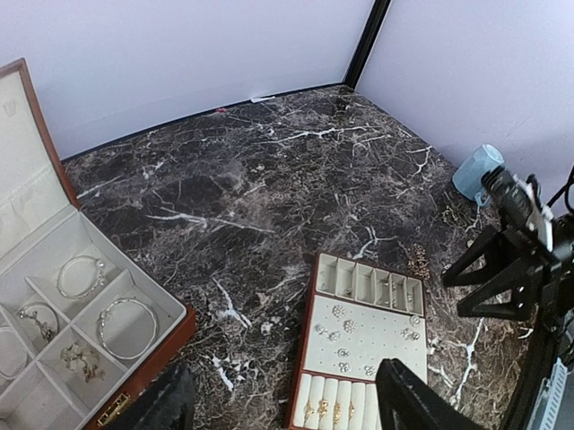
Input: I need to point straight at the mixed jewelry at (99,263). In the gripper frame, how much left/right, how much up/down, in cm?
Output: 20.3 centimetres to the left; 8.2 centimetres down
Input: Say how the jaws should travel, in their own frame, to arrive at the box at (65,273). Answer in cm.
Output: 24.8 centimetres to the left; 9.0 centimetres down; 17.3 centimetres forward
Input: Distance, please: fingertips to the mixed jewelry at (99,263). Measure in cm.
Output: Approx. 28.8 centimetres
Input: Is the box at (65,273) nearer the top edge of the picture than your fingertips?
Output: Yep
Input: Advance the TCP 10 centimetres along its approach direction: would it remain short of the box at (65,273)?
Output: Yep
